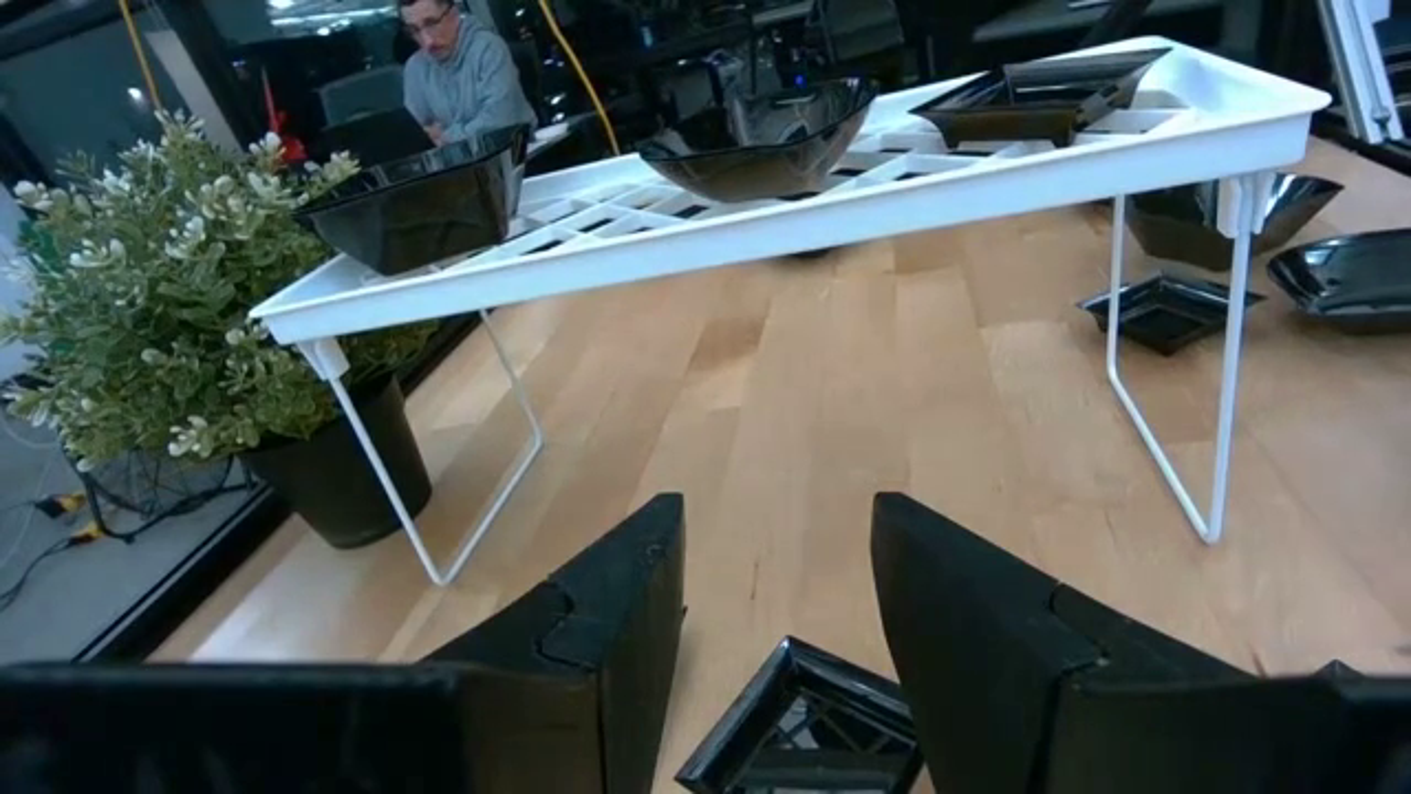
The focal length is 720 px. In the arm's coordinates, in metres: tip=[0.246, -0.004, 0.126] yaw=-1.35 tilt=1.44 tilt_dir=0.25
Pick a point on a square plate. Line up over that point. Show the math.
Square plate: at (1173, 307)
Going straight down, the gripper lands: below the image
Offset right in the image: about 0.209 m
Offset up in the image: about 0.256 m
Image right, in the arm's axes = (cos(yaw), sin(yaw)) = (cos(-1.35), sin(-1.35)) = (0.219, -0.976)
Image up, in the arm's axes = (-sin(yaw), cos(yaw)) = (0.976, 0.219)
Move = offset right * image right + offset up * image up = 0.209 * (0.219, -0.976) + 0.256 * (0.976, 0.219) = (0.296, -0.148) m
Target = tip + move = (0.246, -0.004) + (0.296, -0.148) = (0.542, -0.152) m
Distance to move = sqrt(0.296^2 + (-0.148)^2) = 0.331 m
Lined up to begin with (within 0.02 m)? 0.331 >= 0.02, so no
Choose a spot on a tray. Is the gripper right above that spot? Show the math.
Tray: at (1345, 276)
Going straight down, the gripper lands: below the image
Offset right in the image: about 0.277 m
Offset up in the image: about 0.237 m
Image right, in the arm's axes = (cos(yaw), sin(yaw)) = (cos(-1.35), sin(-1.35)) = (0.219, -0.976)
Image up, in the arm's axes = (-sin(yaw), cos(yaw)) = (0.976, 0.219)
Move = offset right * image right + offset up * image up = 0.277 * (0.219, -0.976) + 0.237 * (0.976, 0.219) = (0.292, -0.218) m
Target = tip + move = (0.246, -0.004) + (0.292, -0.218) = (0.538, -0.222) m
Distance to move = sqrt(0.292^2 + (-0.218)^2) = 0.364 m
Lined up (within 0.02 m)? 0.364 >= 0.02, so no
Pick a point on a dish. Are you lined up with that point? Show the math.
Dish: at (752, 151)
Going straight down, the gripper lands: below the image
Offset right in the image: about 0.010 m
Offset up in the image: about 0.145 m
Image right, in the arm's axes = (cos(yaw), sin(yaw)) = (cos(-1.35), sin(-1.35)) = (0.219, -0.976)
Image up, in the arm's axes = (-sin(yaw), cos(yaw)) = (0.976, 0.219)
Move = offset right * image right + offset up * image up = 0.010 * (0.219, -0.976) + 0.145 * (0.976, 0.219) = (0.144, 0.022) m
Target = tip + move = (0.246, -0.004) + (0.144, 0.022) = (0.390, 0.018) m
Distance to move = sqrt(0.144^2 + 0.022^2) = 0.146 m
Lined up (within 0.02 m)? 0.146 >= 0.02, so no
